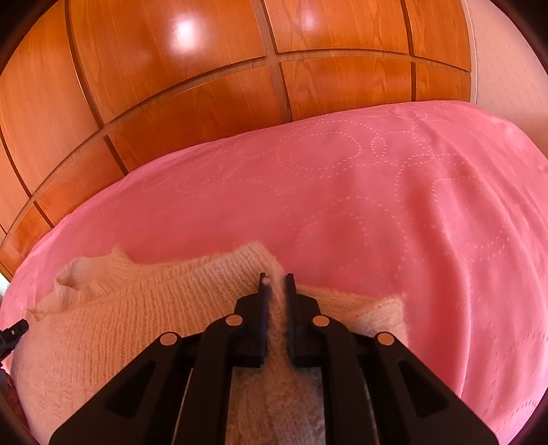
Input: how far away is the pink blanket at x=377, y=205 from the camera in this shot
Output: 16.9 cm
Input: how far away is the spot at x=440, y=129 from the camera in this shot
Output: 24.7 cm
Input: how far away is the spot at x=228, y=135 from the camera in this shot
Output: 41.1 cm
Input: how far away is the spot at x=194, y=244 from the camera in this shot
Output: 18.7 cm
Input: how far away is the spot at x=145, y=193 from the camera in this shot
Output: 30.1 cm
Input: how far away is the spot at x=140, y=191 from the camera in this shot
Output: 31.4 cm
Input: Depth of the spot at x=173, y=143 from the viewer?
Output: 38.7 cm
